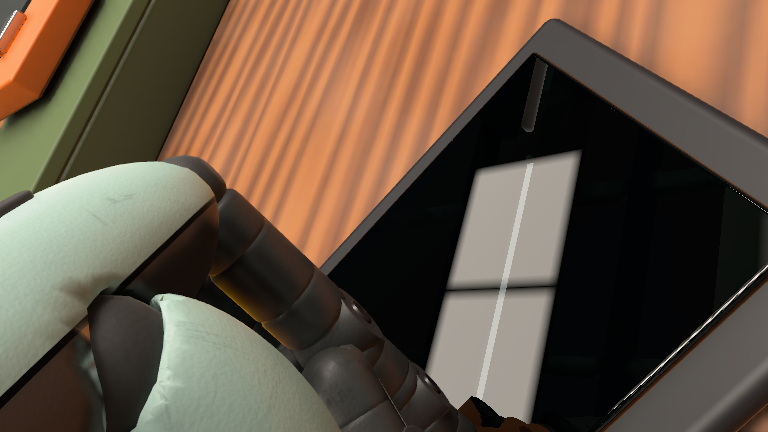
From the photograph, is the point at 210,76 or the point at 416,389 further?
the point at 210,76

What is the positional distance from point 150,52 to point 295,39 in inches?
3.89

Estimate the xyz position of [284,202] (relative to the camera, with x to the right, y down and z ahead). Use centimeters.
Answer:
(-3.8, -0.5, 27.7)

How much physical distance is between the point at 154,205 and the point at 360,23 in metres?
0.224

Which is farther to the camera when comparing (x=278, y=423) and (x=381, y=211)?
(x=381, y=211)

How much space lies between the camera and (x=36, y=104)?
425mm

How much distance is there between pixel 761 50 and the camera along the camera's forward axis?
0.164 m

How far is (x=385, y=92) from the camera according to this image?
26.5 cm

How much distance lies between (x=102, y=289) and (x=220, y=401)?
0.018m

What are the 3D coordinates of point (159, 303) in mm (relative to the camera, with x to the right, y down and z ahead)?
(-25, 10, 81)

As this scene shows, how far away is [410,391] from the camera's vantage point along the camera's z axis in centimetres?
13.6

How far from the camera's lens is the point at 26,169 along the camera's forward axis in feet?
1.202

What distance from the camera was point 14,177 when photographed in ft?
1.233

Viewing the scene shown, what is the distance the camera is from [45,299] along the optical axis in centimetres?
7.0

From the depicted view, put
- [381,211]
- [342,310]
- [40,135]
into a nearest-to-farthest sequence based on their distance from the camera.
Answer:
[342,310]
[381,211]
[40,135]

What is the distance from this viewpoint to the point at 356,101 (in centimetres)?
27.6

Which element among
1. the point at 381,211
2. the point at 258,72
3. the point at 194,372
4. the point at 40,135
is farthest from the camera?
the point at 40,135

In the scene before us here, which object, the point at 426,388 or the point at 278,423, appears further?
the point at 426,388

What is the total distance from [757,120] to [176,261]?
0.126 metres

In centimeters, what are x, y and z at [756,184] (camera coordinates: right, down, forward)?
(7.2, -0.6, 14.0)

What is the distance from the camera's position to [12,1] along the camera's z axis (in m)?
7.169

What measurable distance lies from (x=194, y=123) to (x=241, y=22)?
6.7cm

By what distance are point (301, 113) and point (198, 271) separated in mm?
209
